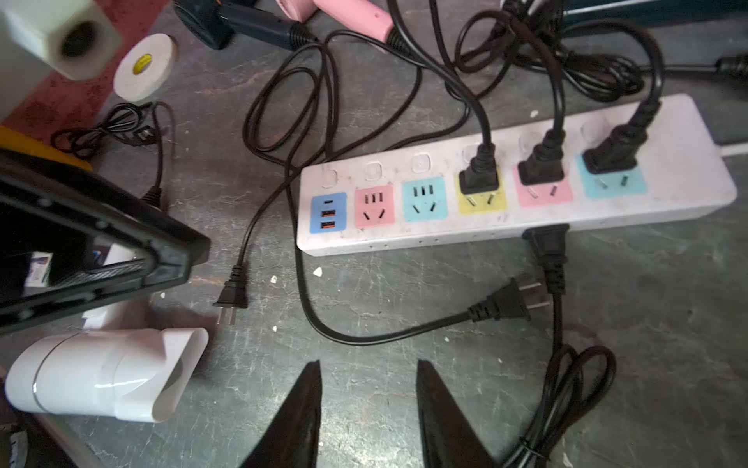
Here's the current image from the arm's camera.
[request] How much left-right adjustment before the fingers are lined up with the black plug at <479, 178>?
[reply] right by 7.6 cm
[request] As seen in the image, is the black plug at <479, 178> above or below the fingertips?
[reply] above
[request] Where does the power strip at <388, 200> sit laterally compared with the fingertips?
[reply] right by 1.4 cm
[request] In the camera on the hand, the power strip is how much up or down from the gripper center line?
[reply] up by 1.0 cm
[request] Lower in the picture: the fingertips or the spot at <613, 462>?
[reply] the spot at <613, 462>
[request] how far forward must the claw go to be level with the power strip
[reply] around 14.3 cm
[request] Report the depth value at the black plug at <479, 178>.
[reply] around 18.6 cm
